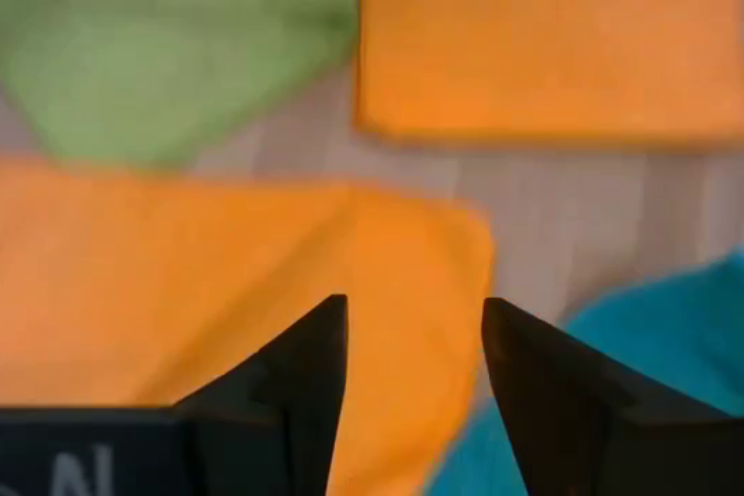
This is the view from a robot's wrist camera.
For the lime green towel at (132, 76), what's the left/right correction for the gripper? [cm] Left: 18.2 centimeters
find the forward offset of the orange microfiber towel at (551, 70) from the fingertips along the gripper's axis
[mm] Approximately 272 millimeters
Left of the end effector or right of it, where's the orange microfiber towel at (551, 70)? Right
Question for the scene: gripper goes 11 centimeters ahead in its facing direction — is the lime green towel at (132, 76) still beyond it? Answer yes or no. Yes
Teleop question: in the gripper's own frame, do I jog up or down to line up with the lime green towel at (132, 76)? Up
